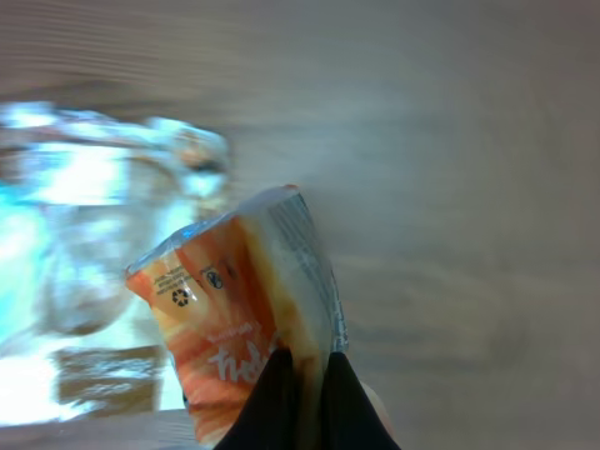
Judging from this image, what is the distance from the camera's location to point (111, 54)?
31.6 centimetres

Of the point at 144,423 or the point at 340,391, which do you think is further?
the point at 144,423

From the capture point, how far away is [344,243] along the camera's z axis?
319mm

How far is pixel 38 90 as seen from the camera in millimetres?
318

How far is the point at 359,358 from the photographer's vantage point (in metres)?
0.32

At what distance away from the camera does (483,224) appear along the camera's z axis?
31.6cm

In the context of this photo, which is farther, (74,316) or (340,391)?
(74,316)

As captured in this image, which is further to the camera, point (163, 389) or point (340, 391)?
point (163, 389)

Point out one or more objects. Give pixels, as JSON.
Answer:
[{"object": "orange-and-white snack packet", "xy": [236, 311]}]

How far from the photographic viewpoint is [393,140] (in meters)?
0.32

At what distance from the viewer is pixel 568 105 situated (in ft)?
1.02

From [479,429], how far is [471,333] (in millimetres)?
80

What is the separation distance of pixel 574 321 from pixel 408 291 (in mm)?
139

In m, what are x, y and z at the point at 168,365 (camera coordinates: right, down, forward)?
(-0.096, 0.102, 0.298)

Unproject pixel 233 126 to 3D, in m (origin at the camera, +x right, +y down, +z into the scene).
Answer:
(-0.051, -0.076, 0.316)

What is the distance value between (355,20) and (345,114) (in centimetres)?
7.3

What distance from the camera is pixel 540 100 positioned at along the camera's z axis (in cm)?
31.1

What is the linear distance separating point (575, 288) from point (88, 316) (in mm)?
370
